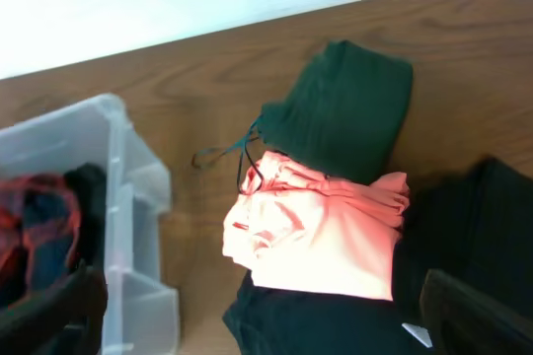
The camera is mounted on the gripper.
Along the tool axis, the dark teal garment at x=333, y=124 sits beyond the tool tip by 27 centimeters.
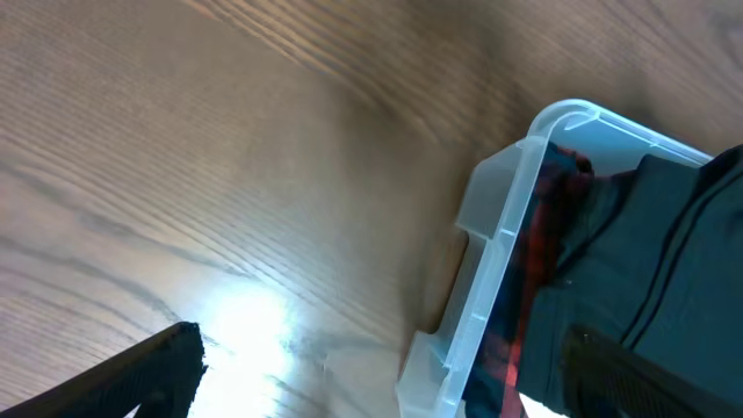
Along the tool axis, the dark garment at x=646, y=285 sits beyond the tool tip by 10 centimeters.
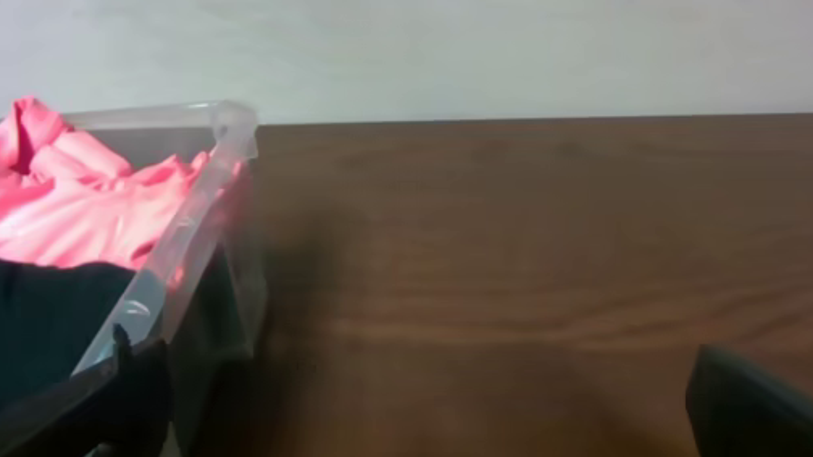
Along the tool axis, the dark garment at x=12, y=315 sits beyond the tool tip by 9 centimeters.
